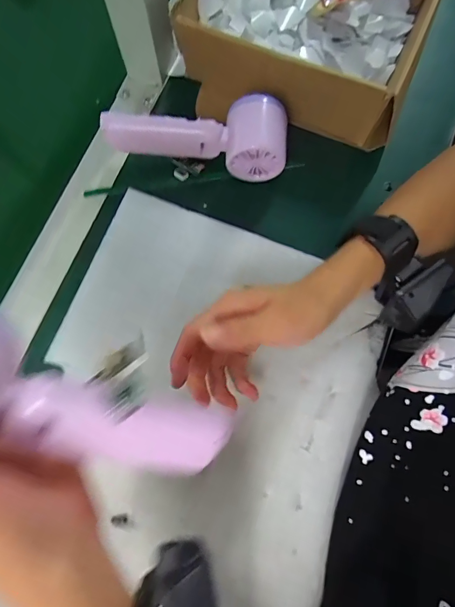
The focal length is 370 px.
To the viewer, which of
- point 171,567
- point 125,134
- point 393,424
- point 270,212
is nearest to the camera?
point 171,567

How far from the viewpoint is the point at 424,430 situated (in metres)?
0.259

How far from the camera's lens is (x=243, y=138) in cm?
33.6

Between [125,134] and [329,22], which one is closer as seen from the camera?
[125,134]

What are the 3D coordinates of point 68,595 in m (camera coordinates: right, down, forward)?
(-0.069, 0.128, 0.164)

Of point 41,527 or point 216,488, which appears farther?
point 216,488

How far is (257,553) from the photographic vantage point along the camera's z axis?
29.2 cm

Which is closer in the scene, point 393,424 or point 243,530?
point 393,424

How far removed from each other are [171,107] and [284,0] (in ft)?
0.511

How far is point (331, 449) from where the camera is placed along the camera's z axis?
30.8 centimetres

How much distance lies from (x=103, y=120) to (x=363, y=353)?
12.03 inches

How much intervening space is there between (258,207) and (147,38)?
18.5 cm

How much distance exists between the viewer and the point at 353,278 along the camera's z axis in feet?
0.933

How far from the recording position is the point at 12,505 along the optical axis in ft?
0.513

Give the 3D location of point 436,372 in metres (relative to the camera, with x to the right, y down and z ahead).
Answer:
(0.140, 0.046, 0.251)

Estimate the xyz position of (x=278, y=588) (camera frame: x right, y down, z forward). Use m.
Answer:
(0.039, 0.217, 0.285)

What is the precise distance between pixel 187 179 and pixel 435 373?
0.272 meters

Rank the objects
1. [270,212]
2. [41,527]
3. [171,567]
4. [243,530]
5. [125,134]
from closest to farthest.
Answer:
[41,527] < [171,567] < [243,530] < [125,134] < [270,212]

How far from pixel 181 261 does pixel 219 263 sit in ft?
0.114

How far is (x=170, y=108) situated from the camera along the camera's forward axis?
1.311 ft

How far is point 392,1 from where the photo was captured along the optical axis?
393 mm

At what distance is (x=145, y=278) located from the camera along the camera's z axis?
0.344 metres

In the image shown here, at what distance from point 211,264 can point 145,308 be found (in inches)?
2.86
